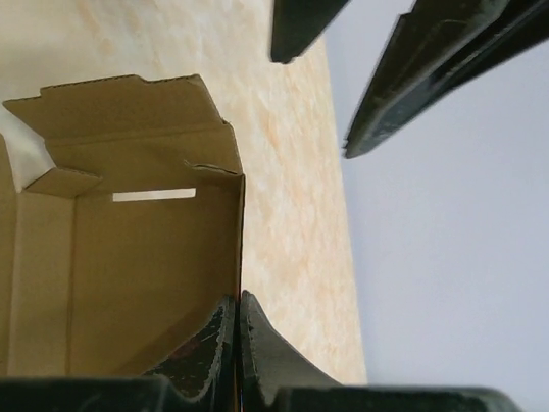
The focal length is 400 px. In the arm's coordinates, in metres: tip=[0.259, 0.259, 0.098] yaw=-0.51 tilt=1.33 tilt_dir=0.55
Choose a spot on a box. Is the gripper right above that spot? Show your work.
Box: at (82, 274)
Spot straight below the gripper: (128, 302)
Error right in the image ≈ -0.005 m
Error up in the image ≈ 0.012 m
Image right, in the arm's axes = (cos(yaw), sin(yaw)) = (cos(-0.51), sin(-0.51)) = (0.873, -0.488)
Image up, in the arm's axes = (-sin(yaw), cos(yaw)) = (0.488, 0.873)
Move = error right × image right + error up × image up = -0.005 × (0.873, -0.488) + 0.012 × (0.488, 0.873) = (0.001, 0.013) m
Goal = tip + move = (0.259, 0.259) + (0.001, 0.013) = (0.260, 0.272) m
Length of the move = √(0.001² + 0.013²) = 0.013 m
Lined up (within 0.02 m)? 0.013 < 0.02, so yes
